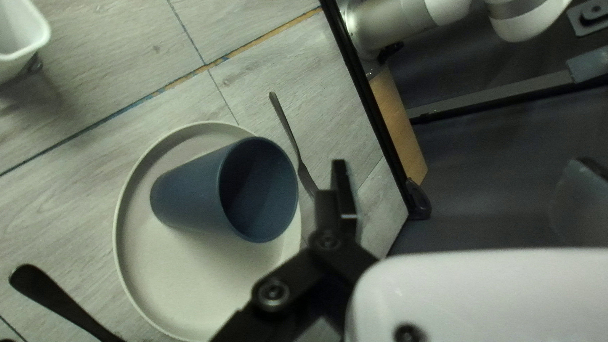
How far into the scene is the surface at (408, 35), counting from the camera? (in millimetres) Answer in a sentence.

The surface at (408, 35) sits about 649 millimetres away.

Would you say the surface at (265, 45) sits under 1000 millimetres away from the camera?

Yes

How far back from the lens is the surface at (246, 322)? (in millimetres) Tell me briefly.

Estimated at 94 millimetres.

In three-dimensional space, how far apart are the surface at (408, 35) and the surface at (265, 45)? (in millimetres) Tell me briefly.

~277 millimetres

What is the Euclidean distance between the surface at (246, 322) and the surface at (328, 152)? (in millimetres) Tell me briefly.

approx 528 millimetres

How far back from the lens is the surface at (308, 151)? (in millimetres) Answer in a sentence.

The depth is 578 millimetres.

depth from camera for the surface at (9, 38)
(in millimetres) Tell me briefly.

About 270 millimetres.

